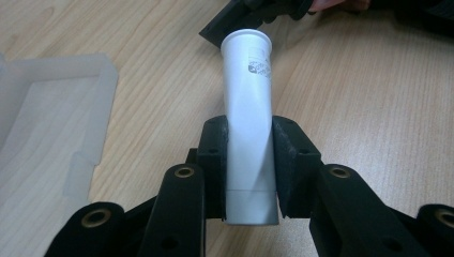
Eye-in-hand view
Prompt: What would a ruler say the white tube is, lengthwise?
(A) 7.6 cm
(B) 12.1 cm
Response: (A) 7.6 cm

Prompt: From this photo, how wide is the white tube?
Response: 1.7 cm

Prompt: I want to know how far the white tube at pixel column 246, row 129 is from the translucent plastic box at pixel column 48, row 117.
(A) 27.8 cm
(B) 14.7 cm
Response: (B) 14.7 cm

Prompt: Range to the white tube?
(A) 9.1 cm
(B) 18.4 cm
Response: (A) 9.1 cm

